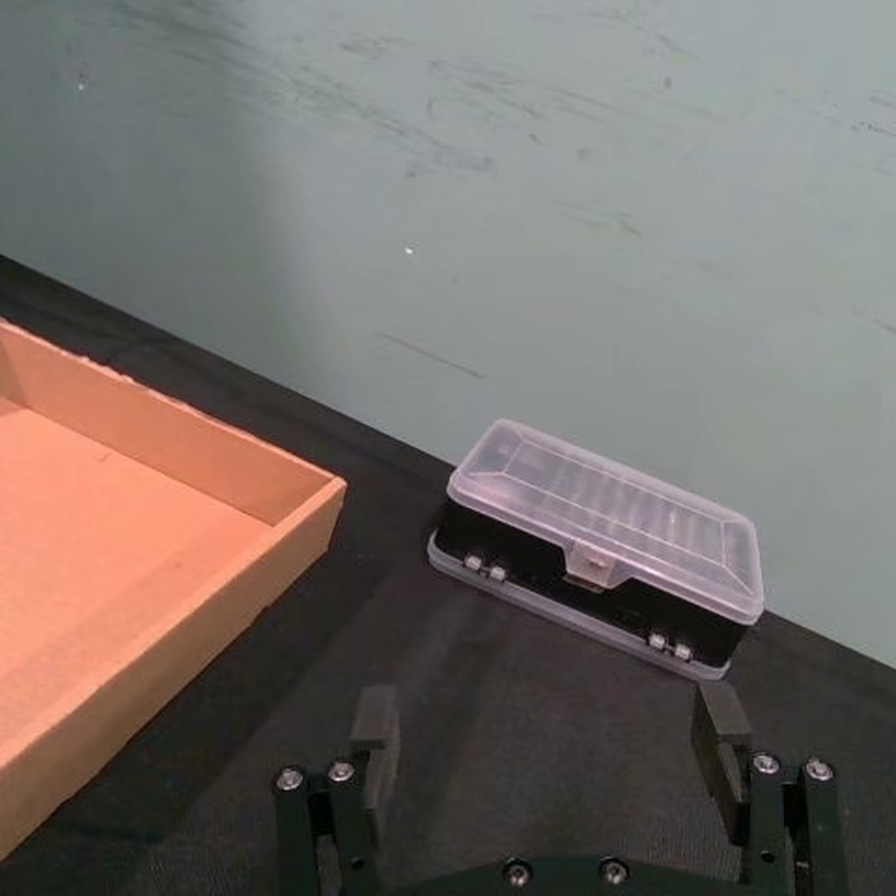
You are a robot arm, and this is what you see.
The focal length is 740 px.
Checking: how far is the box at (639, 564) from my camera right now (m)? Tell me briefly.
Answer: Looking through the camera, the box at (639, 564) is about 0.333 m away.
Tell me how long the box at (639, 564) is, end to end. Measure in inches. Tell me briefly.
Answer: End to end, the box at (639, 564) spans about 6.0 in.
